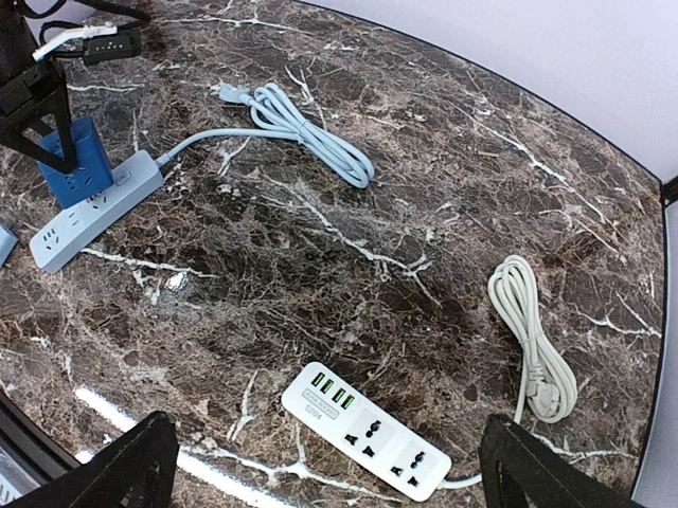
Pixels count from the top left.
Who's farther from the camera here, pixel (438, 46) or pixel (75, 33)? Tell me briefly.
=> For pixel (438, 46) versus pixel (75, 33), the deeper object is pixel (438, 46).
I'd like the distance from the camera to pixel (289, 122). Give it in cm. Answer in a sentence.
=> Seen from the camera, pixel (289, 122) lies at a depth of 37.3 centimetres.
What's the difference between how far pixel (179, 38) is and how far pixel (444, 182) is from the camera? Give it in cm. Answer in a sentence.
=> The offset in depth of pixel (179, 38) relative to pixel (444, 182) is 6.4 centimetres.
